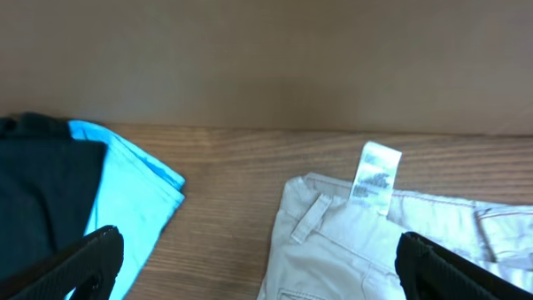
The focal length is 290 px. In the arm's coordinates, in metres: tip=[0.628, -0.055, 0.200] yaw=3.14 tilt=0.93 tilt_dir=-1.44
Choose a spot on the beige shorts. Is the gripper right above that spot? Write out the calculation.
Beige shorts: at (334, 245)
Where the gripper would land: (294, 267)
Error right in the image ≈ 0.035 m
Error up in the image ≈ 0.018 m
Image right, in the arm's axes = (cos(yaw), sin(yaw)) = (cos(3.14), sin(3.14)) = (-1.000, 0.002)
Image up, in the arm's axes = (-sin(yaw), cos(yaw)) = (-0.002, -1.000)
Move = error right × image right + error up × image up = 0.035 × (-1.000, 0.002) + 0.018 × (-0.002, -1.000) = (-0.035, -0.018) m
Target = tip + move = (0.628, -0.055) + (-0.035, -0.018) = (0.593, -0.073) m
Distance to move = √((-0.035)² + (-0.018)²) = 0.039 m
Lined up (within 0.02 m)? 0.039 ≥ 0.02, so no
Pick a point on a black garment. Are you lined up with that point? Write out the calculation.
Black garment: at (39, 167)
Where the gripper would land: (294, 267)
Error right in the image ≈ -0.301 m
Error up in the image ≈ 0.111 m
Image right, in the arm's axes = (cos(yaw), sin(yaw)) = (cos(3.14), sin(3.14)) = (-1.000, 0.002)
Image up, in the arm's axes = (-sin(yaw), cos(yaw)) = (-0.002, -1.000)
Move = error right × image right + error up × image up = -0.301 × (-1.000, 0.002) + 0.111 × (-0.002, -1.000) = (0.301, -0.112) m
Target = tip + move = (0.628, -0.055) + (0.301, -0.112) = (0.929, -0.167) m
Distance to move = √(0.301² + (-0.112)²) = 0.321 m
Lined up (within 0.02 m)? 0.321 ≥ 0.02, so no
